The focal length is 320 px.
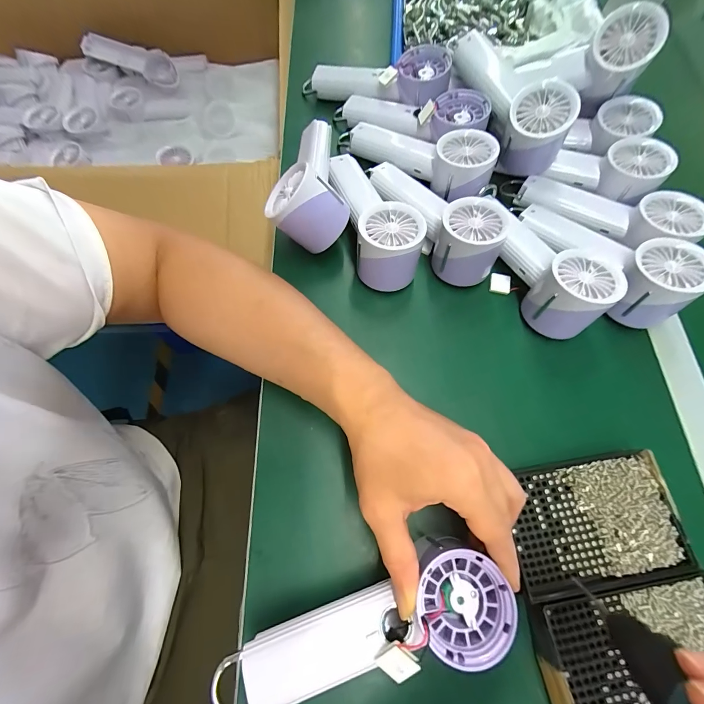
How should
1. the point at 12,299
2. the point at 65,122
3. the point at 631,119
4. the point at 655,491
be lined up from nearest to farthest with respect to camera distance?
the point at 12,299, the point at 655,491, the point at 631,119, the point at 65,122

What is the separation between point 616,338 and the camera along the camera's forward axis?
0.33 metres

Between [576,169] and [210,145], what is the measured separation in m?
0.62

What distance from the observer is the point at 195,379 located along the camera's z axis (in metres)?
1.11

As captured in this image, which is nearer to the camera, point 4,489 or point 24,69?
point 4,489

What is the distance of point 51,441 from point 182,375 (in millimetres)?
944

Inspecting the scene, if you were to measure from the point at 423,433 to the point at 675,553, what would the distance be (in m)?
0.23

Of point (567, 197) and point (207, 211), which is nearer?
point (567, 197)

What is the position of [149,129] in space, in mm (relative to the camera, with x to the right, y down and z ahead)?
(-391, -429, 624)

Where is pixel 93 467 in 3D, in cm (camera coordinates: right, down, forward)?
(-21.2, 9.5, 26.6)

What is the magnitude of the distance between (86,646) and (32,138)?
0.78 meters

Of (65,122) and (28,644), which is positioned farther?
(65,122)

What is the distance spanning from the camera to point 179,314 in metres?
0.30

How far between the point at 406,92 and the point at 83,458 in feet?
1.65

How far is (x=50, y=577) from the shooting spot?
0.804ft

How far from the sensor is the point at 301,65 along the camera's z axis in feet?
1.93

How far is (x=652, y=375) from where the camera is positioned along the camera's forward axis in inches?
12.69

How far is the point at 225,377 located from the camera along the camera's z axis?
44.34 inches

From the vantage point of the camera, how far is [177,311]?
0.30 meters

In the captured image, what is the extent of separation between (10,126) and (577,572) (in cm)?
100.0

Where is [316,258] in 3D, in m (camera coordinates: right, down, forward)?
(-0.037, -0.099, 0.344)

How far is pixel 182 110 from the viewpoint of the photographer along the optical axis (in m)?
0.61

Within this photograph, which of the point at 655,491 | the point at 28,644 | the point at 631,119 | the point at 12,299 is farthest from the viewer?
the point at 631,119
